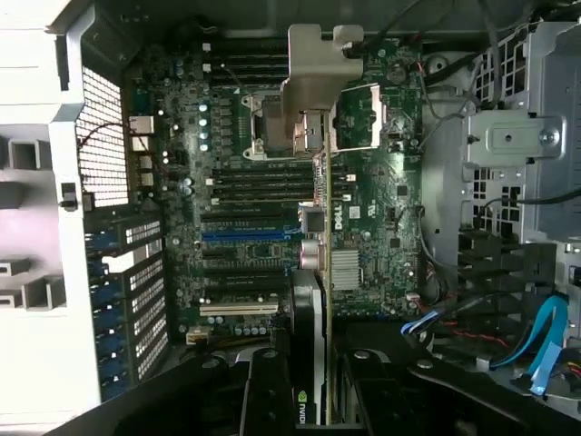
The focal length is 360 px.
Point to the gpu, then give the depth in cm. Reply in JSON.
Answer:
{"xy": [310, 319], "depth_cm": 13.2}

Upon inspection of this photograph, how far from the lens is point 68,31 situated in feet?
0.80

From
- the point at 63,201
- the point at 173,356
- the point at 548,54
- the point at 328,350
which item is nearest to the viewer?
the point at 328,350

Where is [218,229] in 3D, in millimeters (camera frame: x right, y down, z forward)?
(-78, 8, 393)

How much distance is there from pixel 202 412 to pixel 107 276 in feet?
0.74

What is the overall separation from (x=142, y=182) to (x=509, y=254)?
36.6cm

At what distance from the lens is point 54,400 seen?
430mm

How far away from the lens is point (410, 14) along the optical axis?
0.33 metres

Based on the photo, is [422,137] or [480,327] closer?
[480,327]

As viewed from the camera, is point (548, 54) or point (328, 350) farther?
point (548, 54)

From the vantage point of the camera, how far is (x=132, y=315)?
30.3 centimetres

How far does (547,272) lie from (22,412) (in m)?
0.60

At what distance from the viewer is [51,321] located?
42.0 centimetres

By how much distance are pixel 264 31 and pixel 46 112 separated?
0.846 ft

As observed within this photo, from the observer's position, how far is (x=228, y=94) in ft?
1.24

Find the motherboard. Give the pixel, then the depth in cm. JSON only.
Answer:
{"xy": [387, 182], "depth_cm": 39.3}

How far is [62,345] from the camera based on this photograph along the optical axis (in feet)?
1.39

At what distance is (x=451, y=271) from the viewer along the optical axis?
0.41 meters

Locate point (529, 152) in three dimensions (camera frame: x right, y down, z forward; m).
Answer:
(0.213, -0.062, 0.313)
